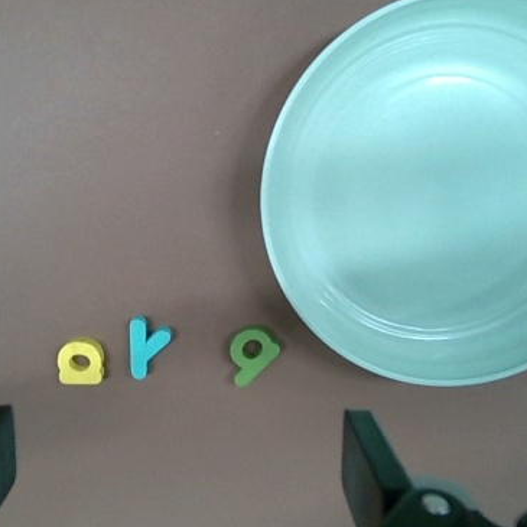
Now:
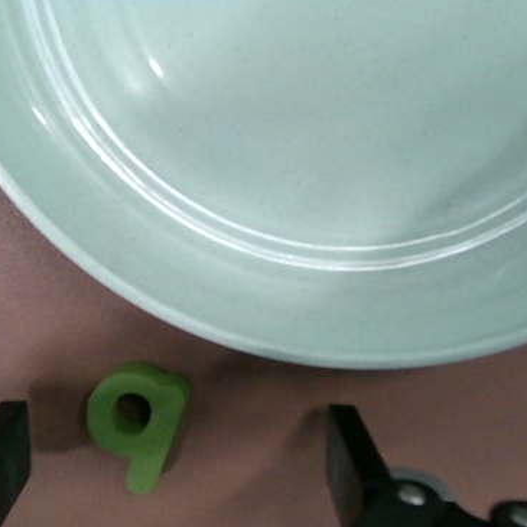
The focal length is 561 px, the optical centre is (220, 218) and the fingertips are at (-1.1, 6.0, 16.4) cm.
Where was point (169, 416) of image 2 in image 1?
[268, 357]
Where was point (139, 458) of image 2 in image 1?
[245, 370]
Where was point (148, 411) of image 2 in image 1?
[260, 351]
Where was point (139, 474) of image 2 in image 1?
[242, 377]
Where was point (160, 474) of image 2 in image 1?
[251, 381]
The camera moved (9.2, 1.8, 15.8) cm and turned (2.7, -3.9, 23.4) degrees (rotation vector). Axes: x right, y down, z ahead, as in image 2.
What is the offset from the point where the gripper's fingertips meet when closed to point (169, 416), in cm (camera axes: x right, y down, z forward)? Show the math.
Same point in image 1: (268, 357)
Lens distortion: small
Corrected for the turn = (268, 357) rotated by (-2.7, 3.9, -23.4) degrees = (365, 347)
Disparity in x = 365 - 169 = 196 px
Pixels from centre = 365 - 220 = 145 px
Depth = (focal length * move right - pixels from centre * move ahead) / disparity = (561 * 9.2 - 145 * 15.8) / 196 = (5161.2 - 2291) / 196 = 2870.2 / 196 = 14.6 cm
Right of the camera = (x - centre x) * depth / focal length = (169 - 220) * 14.6 / 561 = -1.3 cm
Down from the camera = (y - centre y) * depth / focal length = (416 - 218) * 14.6 / 561 = 5.2 cm
Offset = (right, down, depth) - fingertips = (-1.3, 5.2, 14.6) - (-1.1, 6.0, 16.4) = (-0.2, -0.8, -1.8) cm
Between the fingers? maybe
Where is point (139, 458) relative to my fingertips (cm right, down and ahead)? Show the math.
Same point in image 1: (245, 370)
Lens distortion: small
Corrected for the turn = (245, 370) rotated by (-2.7, 3.9, -23.4) degrees = (348, 369)
Disparity in x = 348 - 139 = 209 px
Pixels from centre = 348 - 220 = 128 px
Depth = (focal length * move right - pixels from centre * move ahead) / disparity = (561 * 9.2 - 128 * 15.8) / 209 = (5161.2 - 2022.4) / 209 = 3138.8 / 209 = 15.0 cm
Right of the camera = (x - centre x) * depth / focal length = (139 - 220) * 15.0 / 561 = -2.2 cm
Down from the camera = (y - centre y) * depth / focal length = (458 - 218) * 15.0 / 561 = 6.4 cm
Offset = (right, down, depth) - fingertips = (-2.2, 6.4, 15.0) - (-1.1, 6.0, 16.4) = (-1.1, 0.4, -1.4) cm
Between the fingers? yes
